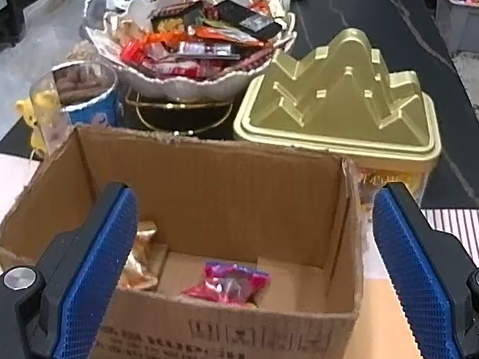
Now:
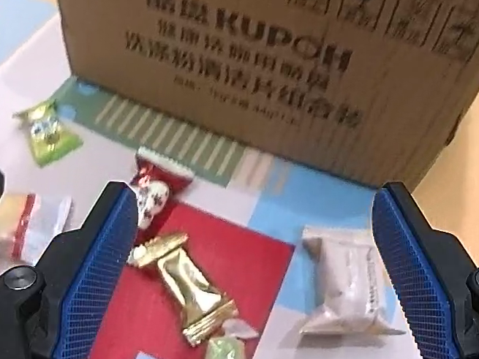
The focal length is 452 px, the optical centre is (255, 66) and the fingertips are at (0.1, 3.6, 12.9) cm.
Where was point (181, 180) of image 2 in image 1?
out of view
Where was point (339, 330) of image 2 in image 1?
out of view
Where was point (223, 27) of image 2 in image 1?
[154, 343]
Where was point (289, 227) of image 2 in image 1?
out of view
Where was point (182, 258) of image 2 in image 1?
out of view
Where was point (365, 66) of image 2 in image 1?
[256, 358]
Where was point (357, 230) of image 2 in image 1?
out of view
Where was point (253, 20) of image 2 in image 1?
[173, 342]
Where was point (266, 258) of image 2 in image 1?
out of view
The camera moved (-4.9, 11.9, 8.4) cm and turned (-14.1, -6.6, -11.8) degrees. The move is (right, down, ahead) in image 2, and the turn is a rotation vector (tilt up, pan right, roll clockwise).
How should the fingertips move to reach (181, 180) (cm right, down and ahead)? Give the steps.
Same point in image 1: out of view, so can't triangulate
Depth by eye ≈ 23.5 cm
Right of the camera ≈ -3.9 cm
Down from the camera ≈ 6.1 cm
Offset = (right, down, depth) − fingertips = (-3.9, 6.1, 23.5) − (0.1, 3.6, 12.9) = (-4.0, 2.5, 10.6) cm
Is that point where the fingertips would close? no
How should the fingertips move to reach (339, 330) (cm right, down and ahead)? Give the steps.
Same point in image 1: out of view, so can't triangulate
Depth by eye ≈ 17.7 cm
Right of the camera ≈ 3.8 cm
Down from the camera ≈ 11.9 cm
Offset = (right, down, depth) − fingertips = (3.8, 11.9, 17.7) − (0.1, 3.6, 12.9) = (3.7, 8.3, 4.8) cm
Is that point where the fingertips would close? no
